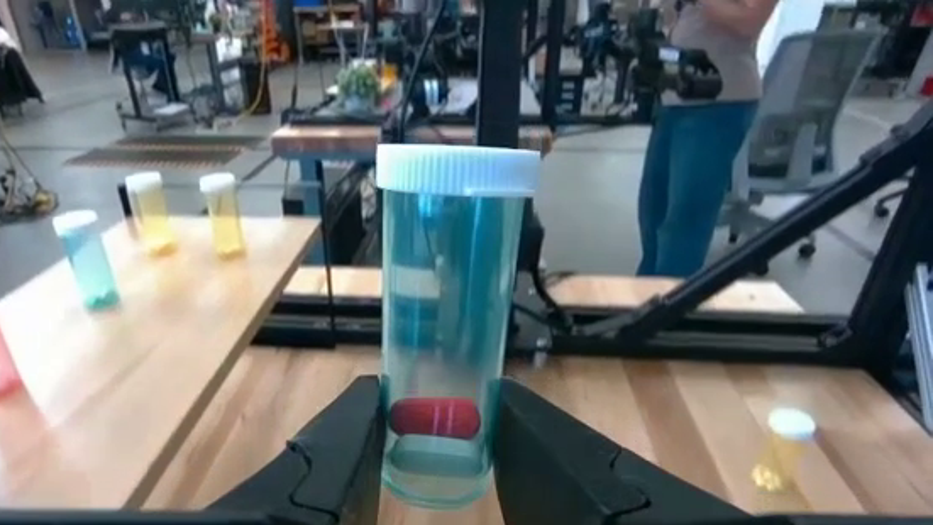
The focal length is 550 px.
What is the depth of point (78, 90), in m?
5.436
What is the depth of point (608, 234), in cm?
283.3
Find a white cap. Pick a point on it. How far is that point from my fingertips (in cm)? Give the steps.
Where the fingertips would meet: at (446, 405), depth ~ 11.0 cm
White cap: at (458, 170), depth ~ 8.3 cm
Forward = object depth - fingertip depth = 8.3 - 11.0 = -2.7 cm
Right of the fingertips ~ -0.1 cm
Down from the fingertips ~ -4.0 cm
Distance = sqrt(forward**2 + right**2 + down**2) = sqrt((-2.7)**2 + (-0.1)**2 + (-4.0)**2) = 4.8 cm
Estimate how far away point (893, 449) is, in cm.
43.1
